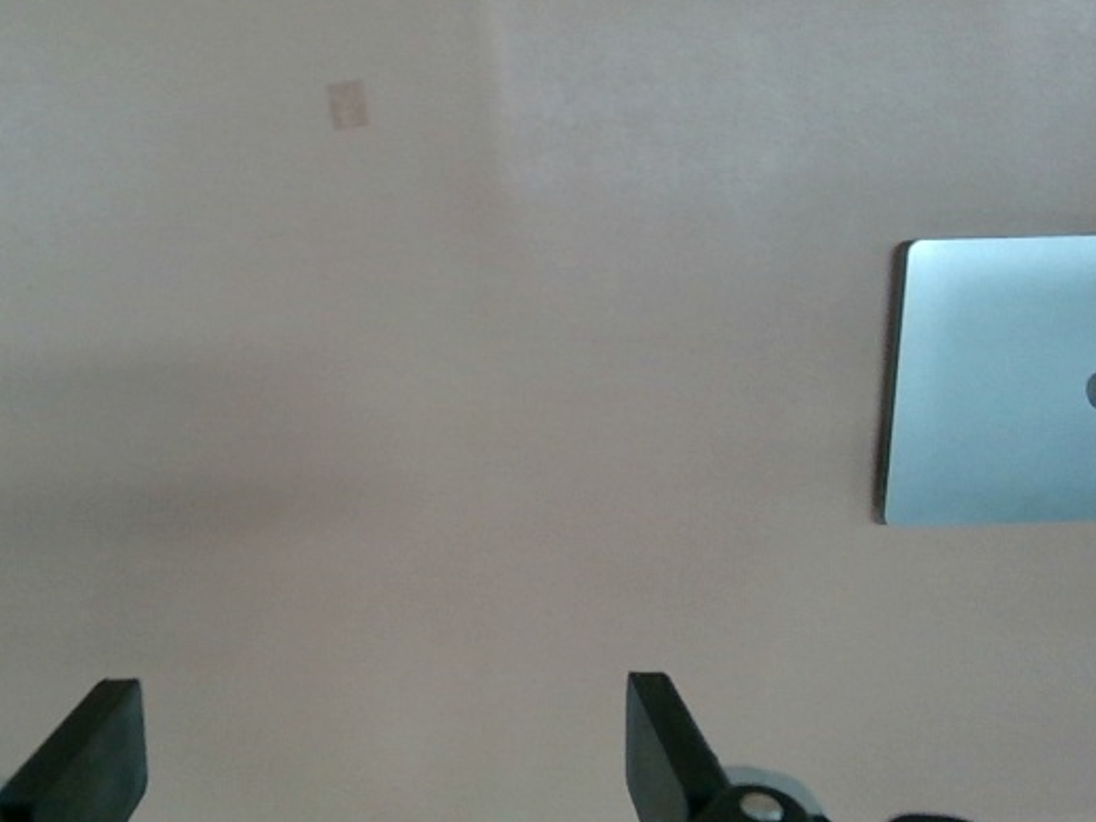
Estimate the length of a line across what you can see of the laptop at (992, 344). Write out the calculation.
Actual span ≈ 20.8 cm
Endpoints: (992, 239), (992, 521)
Span in pixels = 521 − 239 = 282 px
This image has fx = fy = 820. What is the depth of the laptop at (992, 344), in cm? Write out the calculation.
Depth = focal length × actual span ÷ span in pixels = 820 × 20.8 ÷ 282 = 60.5 cm
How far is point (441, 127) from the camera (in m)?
0.54
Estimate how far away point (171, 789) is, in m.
0.64
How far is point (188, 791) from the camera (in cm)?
64.1
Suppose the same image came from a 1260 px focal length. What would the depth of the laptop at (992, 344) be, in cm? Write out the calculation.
Depth = focal length × actual span ÷ span in pixels = 1260 × 20.8 ÷ 282 = 92.9 cm
